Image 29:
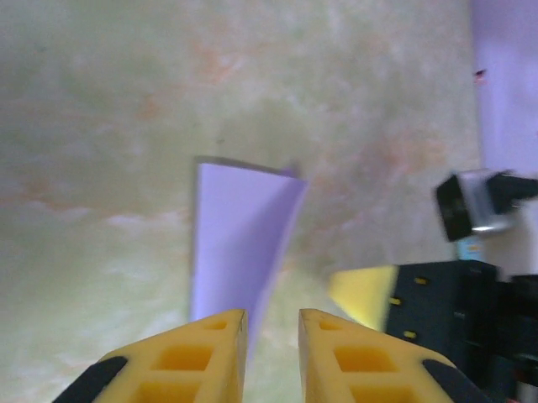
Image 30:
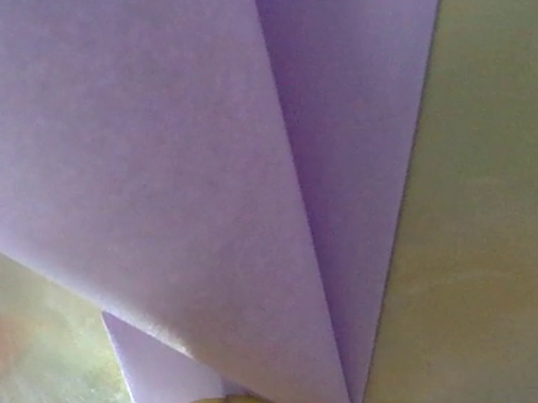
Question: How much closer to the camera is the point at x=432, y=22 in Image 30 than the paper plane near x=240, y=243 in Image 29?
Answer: 14.2 centimetres

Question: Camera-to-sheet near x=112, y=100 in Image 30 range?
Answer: approximately 7.7 centimetres

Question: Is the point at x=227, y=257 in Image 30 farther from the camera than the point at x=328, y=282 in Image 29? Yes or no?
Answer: no

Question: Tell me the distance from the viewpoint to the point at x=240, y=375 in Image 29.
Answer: approximately 8.3 centimetres

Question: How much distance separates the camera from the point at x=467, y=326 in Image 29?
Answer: approximately 16.4 centimetres

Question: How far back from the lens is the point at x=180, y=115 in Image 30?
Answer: approximately 7.3 centimetres

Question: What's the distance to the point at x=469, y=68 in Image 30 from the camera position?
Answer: approximately 5.5 centimetres

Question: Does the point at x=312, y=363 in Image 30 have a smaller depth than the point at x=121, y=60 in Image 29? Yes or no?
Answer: yes

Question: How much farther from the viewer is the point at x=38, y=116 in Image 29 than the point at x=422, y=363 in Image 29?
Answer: approximately 7.1 centimetres

